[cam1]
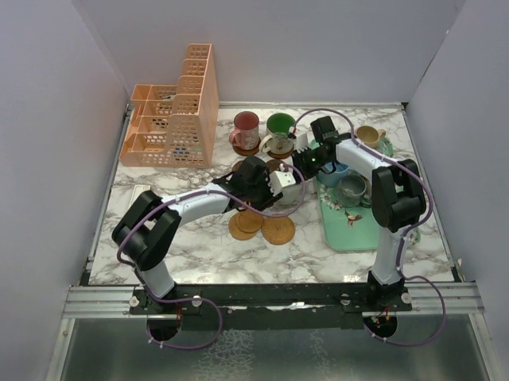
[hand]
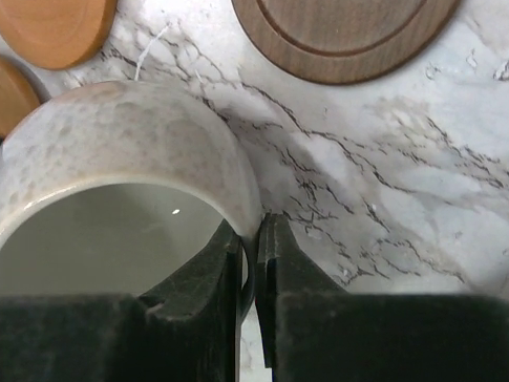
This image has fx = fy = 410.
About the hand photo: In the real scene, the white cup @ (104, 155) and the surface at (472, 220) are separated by 13 centimeters, point to point.
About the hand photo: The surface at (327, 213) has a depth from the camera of 18 centimeters.
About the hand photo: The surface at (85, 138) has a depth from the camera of 12 centimeters.
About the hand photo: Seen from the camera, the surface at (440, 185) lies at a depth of 16 centimeters.
